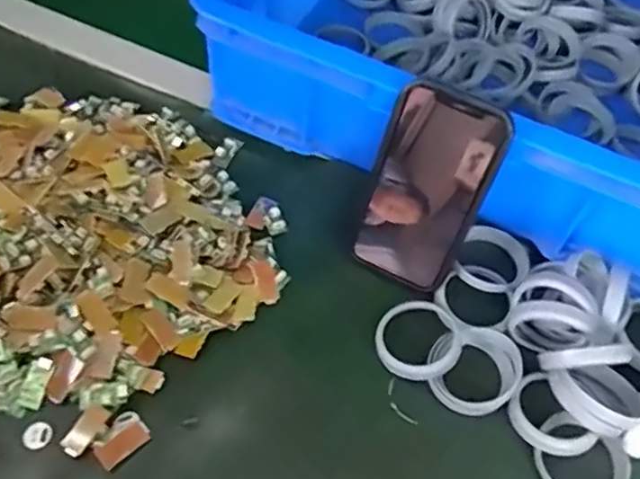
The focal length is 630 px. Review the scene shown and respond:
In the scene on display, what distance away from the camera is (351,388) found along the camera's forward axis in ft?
1.412

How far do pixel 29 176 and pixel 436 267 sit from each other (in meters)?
0.320

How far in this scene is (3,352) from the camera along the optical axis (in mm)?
420

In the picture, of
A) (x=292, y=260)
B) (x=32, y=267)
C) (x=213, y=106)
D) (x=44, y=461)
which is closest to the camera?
(x=44, y=461)

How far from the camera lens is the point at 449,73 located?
0.584 m

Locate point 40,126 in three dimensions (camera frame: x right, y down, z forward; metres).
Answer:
(-0.241, -0.098, 0.546)

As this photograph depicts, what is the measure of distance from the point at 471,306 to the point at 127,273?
256 millimetres

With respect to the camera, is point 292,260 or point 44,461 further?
point 292,260

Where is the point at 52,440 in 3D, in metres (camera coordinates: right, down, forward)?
(-0.170, 0.128, 0.402)

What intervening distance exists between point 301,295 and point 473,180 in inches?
5.89

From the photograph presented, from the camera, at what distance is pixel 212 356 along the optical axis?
0.439 meters

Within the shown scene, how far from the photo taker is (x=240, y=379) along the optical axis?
1.410 ft

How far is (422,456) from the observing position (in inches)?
16.20

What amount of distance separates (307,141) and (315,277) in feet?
0.401

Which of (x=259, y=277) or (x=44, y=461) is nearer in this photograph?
(x=44, y=461)

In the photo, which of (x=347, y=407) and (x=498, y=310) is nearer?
(x=347, y=407)

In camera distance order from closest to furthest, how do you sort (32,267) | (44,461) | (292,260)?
(44,461)
(32,267)
(292,260)

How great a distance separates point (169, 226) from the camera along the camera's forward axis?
0.480m

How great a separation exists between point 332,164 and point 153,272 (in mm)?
195

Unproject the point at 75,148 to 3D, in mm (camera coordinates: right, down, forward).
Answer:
(-199, -74, 515)

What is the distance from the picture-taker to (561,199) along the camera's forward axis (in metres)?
0.456

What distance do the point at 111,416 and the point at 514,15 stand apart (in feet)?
1.743

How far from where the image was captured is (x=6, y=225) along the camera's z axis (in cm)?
46.4
